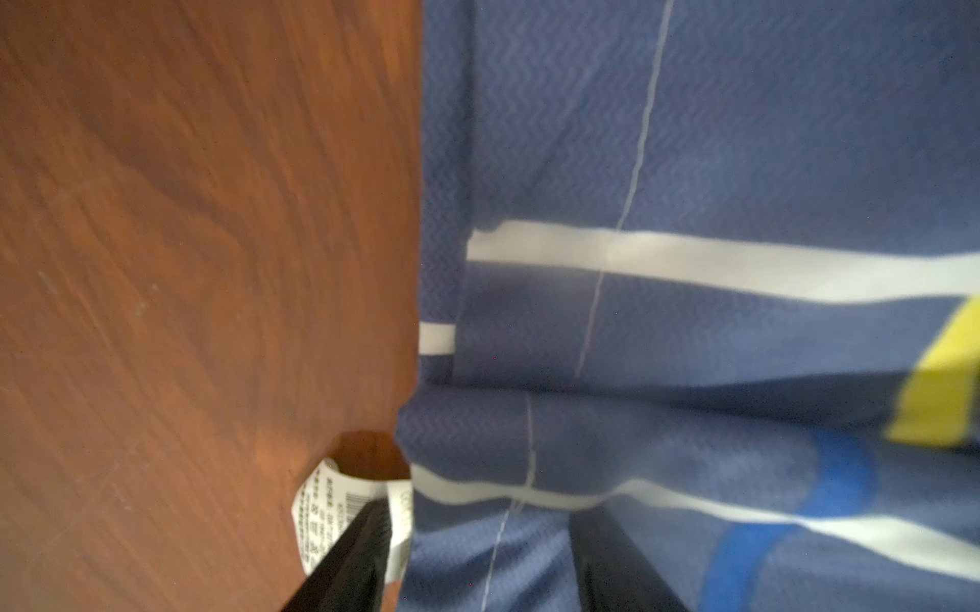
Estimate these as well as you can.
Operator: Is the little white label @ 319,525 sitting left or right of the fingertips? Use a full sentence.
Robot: To reach the little white label @ 319,525, the hand has to go left.
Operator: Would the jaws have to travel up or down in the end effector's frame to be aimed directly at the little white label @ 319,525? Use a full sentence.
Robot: For pointing at the little white label @ 319,525, the required vertical shift in the gripper frame is down.
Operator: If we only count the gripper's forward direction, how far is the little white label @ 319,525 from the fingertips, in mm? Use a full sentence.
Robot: The little white label @ 319,525 lies ahead of the gripper tips, along the gripper axis, by 9 millimetres.
